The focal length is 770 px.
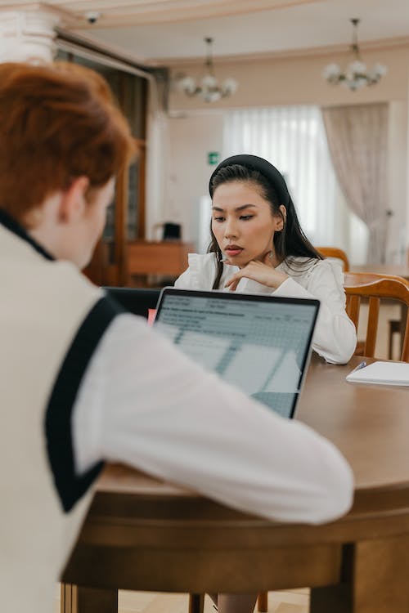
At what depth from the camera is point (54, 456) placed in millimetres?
693

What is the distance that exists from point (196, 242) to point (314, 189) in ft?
5.74

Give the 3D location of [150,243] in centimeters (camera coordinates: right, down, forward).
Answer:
(-69, -80, 970)

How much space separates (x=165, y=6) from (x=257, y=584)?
717 cm

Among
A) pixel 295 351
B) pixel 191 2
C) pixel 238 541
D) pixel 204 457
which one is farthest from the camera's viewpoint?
pixel 191 2

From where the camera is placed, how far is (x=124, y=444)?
0.69 m

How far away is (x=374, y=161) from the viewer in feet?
31.4

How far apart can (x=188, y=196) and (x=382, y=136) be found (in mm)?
2738

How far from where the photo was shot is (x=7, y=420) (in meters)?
0.69

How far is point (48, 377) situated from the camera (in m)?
0.68

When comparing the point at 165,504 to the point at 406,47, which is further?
the point at 406,47

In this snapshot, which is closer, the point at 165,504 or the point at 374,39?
the point at 165,504

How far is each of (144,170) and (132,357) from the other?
10096 millimetres

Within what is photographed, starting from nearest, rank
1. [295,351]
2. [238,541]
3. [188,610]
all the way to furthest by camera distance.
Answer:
[238,541] < [295,351] < [188,610]

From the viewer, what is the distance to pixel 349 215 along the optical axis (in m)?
9.83

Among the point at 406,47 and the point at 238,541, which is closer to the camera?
the point at 238,541

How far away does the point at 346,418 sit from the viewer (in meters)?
1.19

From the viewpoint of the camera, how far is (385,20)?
811 cm

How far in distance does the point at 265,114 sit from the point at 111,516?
9.85 m

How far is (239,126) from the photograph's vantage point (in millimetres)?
10398

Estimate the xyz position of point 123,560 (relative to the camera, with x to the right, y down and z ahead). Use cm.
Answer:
(-9, 29, 86)

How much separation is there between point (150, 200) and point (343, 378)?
9.24m

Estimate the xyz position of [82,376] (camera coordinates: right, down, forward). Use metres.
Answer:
(-0.11, 0.06, 0.68)
